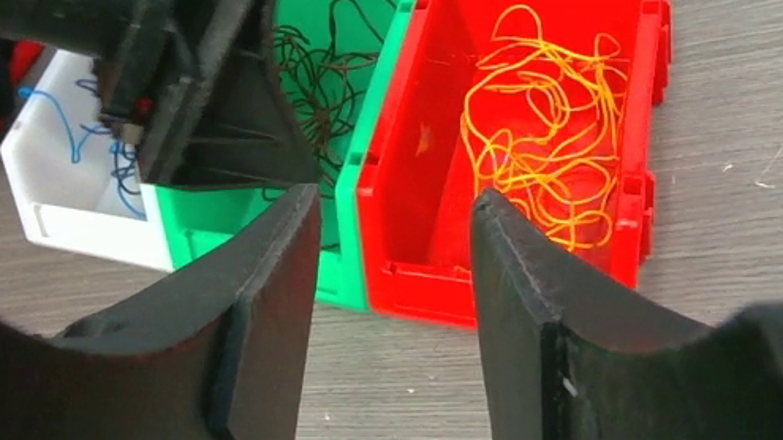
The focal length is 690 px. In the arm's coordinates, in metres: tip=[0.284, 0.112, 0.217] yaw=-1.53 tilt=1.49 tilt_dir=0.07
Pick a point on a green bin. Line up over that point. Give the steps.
Green bin: pixel (204, 217)
Where the gripper would land: (554, 406)
Gap right in the image ≈ -0.165 m
Gap up in the image ≈ 0.097 m
Image right, in the arm's axes = (cos(yaw), sin(yaw)) = (cos(-1.53), sin(-1.53)) = (0.041, -0.999)
Image up, in the arm's axes = (-sin(yaw), cos(yaw)) = (0.999, 0.041)
Move = gap right · image right + gap up · image up = -0.165 · (0.041, -0.999) + 0.097 · (0.999, 0.041) = (0.090, 0.169) m
Target = tip + move = (0.284, 0.112) + (0.090, 0.169) = (0.374, 0.281) m
Distance to move = √(0.090² + 0.169²) = 0.191 m
Lined up already (within 0.02 m)? 0.191 ≥ 0.02, so no
